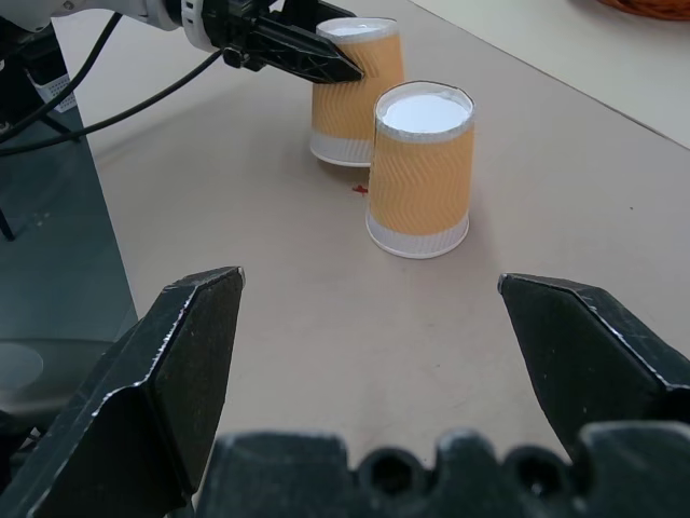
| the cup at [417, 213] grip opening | 6 cm |
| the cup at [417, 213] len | 10 cm |
